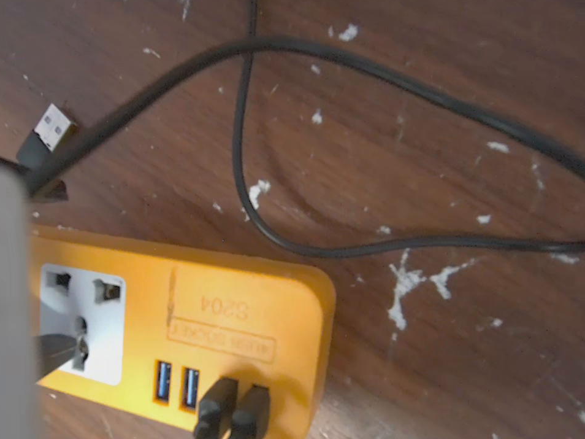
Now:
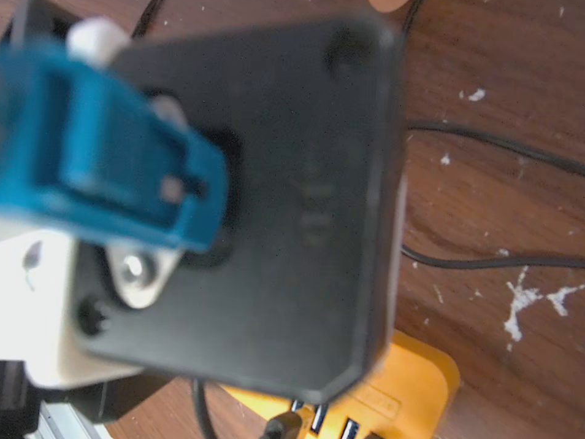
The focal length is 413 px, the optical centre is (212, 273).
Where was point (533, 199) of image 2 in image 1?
[414, 166]
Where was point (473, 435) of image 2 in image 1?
[362, 433]
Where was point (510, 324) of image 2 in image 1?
[394, 311]
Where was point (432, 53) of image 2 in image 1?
out of view
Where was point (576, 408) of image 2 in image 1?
[459, 396]
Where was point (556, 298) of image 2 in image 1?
[439, 280]
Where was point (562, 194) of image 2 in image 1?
[443, 159]
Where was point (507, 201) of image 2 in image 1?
[386, 169]
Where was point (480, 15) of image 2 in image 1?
out of view
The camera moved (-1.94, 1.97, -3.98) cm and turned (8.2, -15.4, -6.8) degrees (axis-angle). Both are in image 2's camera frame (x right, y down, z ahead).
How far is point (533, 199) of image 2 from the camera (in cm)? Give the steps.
In image 1: (414, 166)
Lens distortion: small, but non-square pixels can throw off triangulation
Depth by eye: about 14.4 cm
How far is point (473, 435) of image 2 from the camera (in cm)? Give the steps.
In image 1: (362, 433)
Lens distortion: small, but non-square pixels can throw off triangulation
Depth by eye: about 15.1 cm
